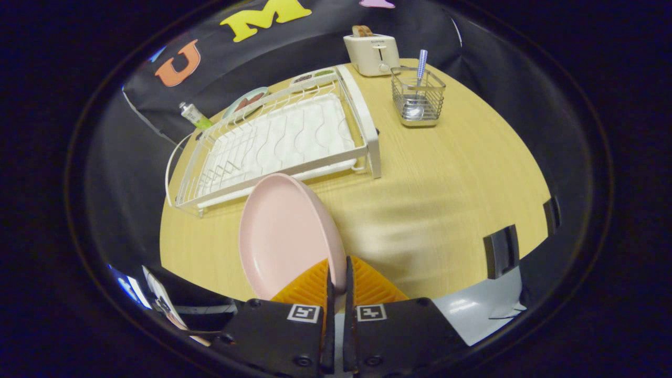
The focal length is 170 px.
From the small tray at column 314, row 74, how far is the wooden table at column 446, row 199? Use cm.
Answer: Roughly 59.5 cm in a straight line.
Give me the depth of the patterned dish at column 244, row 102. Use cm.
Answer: Looks like 47.0 cm.
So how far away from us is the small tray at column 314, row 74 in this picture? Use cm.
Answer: Depth: 44.3 cm.
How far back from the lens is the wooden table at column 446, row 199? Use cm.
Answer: I'd estimate 19.5 cm.
